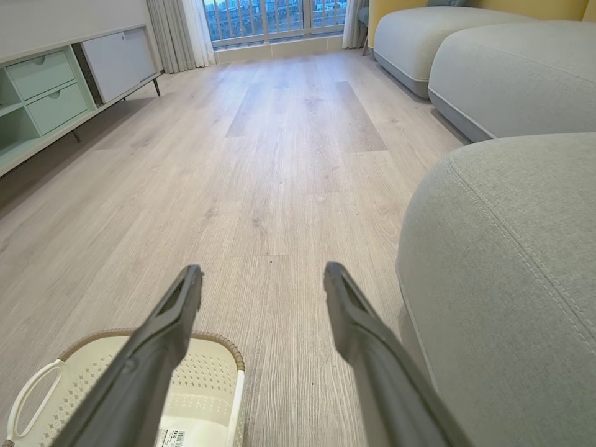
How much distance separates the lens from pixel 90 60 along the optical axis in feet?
5.218

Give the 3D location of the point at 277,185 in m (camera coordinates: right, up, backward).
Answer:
(-0.079, 0.139, -1.161)

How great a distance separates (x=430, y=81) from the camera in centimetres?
159.1

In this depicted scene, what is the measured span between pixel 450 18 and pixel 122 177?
1.864 m

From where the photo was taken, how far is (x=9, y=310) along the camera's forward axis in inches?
28.67

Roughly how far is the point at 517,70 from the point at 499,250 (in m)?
0.912

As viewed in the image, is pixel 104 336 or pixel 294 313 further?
pixel 294 313

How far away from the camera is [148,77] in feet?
7.454

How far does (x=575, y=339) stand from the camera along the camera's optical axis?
0.236 meters

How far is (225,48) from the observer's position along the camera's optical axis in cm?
362.9

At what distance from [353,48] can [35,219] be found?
346.5cm

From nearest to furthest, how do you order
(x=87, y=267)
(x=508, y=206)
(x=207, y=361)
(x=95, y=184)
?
(x=508, y=206) → (x=207, y=361) → (x=87, y=267) → (x=95, y=184)

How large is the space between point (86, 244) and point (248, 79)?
88.85 inches

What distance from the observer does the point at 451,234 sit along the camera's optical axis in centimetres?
40.0

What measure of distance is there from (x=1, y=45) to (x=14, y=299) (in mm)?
1358

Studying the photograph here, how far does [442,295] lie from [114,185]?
4.316ft

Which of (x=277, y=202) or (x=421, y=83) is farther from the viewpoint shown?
(x=421, y=83)

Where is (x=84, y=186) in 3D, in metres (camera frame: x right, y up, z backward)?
(-0.956, 0.165, -1.281)

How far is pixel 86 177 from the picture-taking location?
4.414ft

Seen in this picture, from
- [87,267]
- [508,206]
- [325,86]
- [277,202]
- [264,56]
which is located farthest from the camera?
[264,56]

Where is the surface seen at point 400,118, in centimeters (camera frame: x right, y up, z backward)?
(51.0, 52.7, -162.5)

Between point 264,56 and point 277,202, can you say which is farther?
point 264,56

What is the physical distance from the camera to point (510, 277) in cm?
30.2
